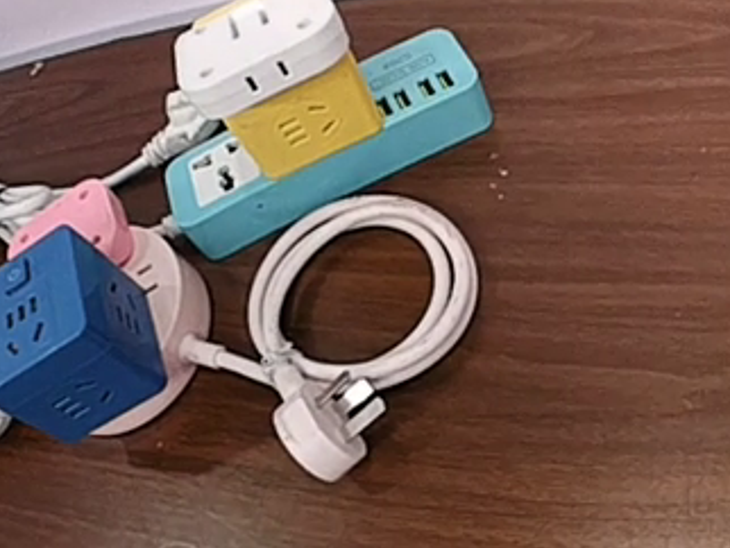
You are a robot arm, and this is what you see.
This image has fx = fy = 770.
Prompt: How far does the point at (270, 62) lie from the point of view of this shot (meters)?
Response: The depth is 0.27 m.

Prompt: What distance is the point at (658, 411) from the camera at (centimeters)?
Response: 27 cm.

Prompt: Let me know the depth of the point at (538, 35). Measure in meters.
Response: It's 0.39 m away.

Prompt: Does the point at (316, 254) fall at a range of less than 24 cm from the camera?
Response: No.

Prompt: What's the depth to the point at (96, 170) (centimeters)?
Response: Depth: 45 cm.

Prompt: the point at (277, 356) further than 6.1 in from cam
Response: Yes.

